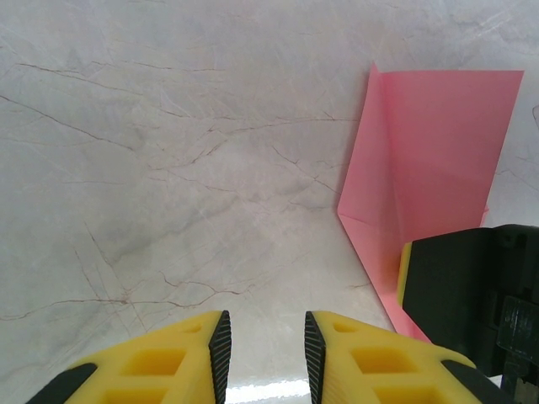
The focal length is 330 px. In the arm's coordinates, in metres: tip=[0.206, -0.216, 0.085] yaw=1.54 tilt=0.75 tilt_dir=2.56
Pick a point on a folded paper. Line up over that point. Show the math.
Folded paper: at (438, 143)
Going straight down, the gripper lands at: (201, 300)
Error right in the image ≈ 0.134 m
Error up in the image ≈ 0.087 m
Image right, in the arm's axes = (cos(yaw), sin(yaw)) = (cos(1.54), sin(1.54)) = (0.031, 1.000)
Image up, in the arm's axes = (-sin(yaw), cos(yaw)) = (-1.000, 0.031)
Move = error right · image right + error up · image up = 0.134 · (0.031, 1.000) + 0.087 · (-1.000, 0.031) = (-0.083, 0.137) m
New position = tip + move = (0.206, -0.216) + (-0.083, 0.137) = (0.123, -0.079) m
Distance to move = √((-0.083)² + 0.137²) = 0.160 m
Lined up before moving (within 0.02 m)? 0.160 ≥ 0.02, so no
